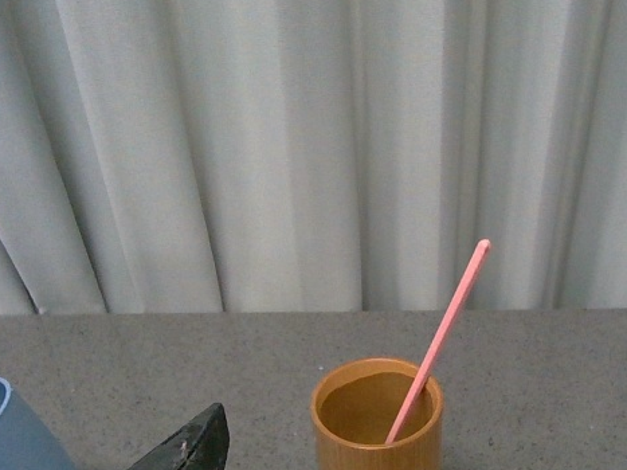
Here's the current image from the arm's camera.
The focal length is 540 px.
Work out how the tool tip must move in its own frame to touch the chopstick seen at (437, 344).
Shift 1.8 cm right, 12.0 cm down and 19.6 cm forward.

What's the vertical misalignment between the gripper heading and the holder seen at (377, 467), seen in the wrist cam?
Offset is 16.7 cm down.

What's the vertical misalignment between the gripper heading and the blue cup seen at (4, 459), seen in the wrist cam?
Offset is 17.6 cm down.

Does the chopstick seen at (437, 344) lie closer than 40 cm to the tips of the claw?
yep

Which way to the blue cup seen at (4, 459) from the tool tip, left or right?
Looks like left.

